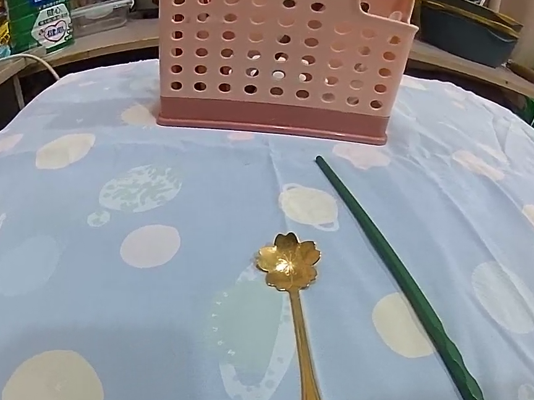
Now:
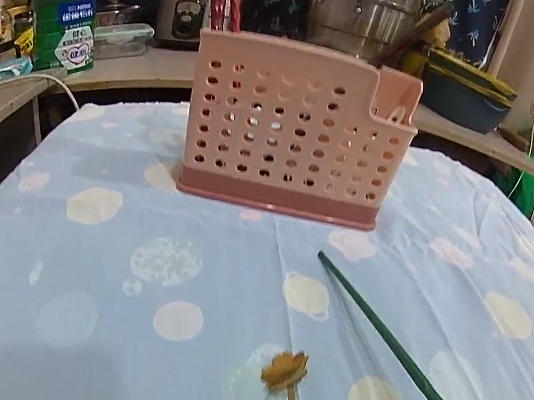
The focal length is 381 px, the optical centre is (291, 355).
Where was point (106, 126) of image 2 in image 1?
[84, 84]
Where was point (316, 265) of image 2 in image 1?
[319, 176]
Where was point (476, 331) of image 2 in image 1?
[520, 242]
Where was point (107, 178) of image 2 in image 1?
[81, 126]
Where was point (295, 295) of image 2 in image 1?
[296, 207]
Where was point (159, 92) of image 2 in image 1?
[142, 51]
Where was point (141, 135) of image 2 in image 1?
[121, 86]
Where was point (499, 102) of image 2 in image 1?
[505, 33]
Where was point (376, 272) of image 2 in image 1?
[393, 180]
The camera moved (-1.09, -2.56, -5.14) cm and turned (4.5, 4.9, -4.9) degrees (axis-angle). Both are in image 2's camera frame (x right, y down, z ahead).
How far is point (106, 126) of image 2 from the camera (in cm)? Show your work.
Match in image 1: (84, 84)
Lens distortion: too large to triangulate
Depth by eye ≈ 35.4 cm
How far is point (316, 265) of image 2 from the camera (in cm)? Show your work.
Match in image 1: (319, 176)
Lens distortion: too large to triangulate
Depth by eye ≈ 27.8 cm
